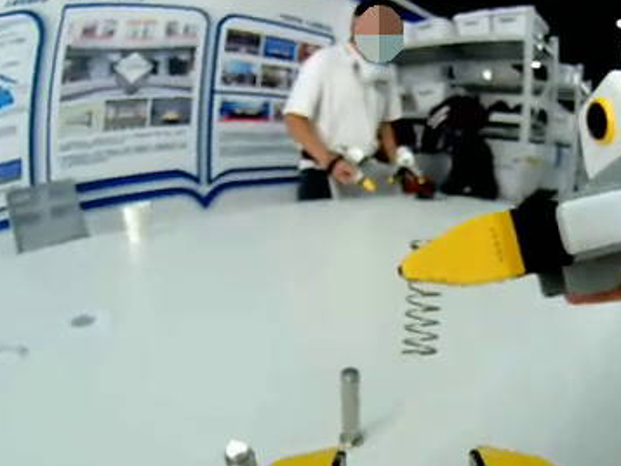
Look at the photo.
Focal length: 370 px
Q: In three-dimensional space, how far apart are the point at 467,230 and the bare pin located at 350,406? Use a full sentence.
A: Measured in 3D, the distance from the point at 467,230 to the bare pin located at 350,406 is 0.141 m.
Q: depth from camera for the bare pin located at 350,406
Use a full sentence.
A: Relative to the camera, the bare pin located at 350,406 sits at a depth of 0.212 m.
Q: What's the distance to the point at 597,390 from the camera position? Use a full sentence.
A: From the viewpoint of this photo, the point at 597,390 is 0.235 m away.
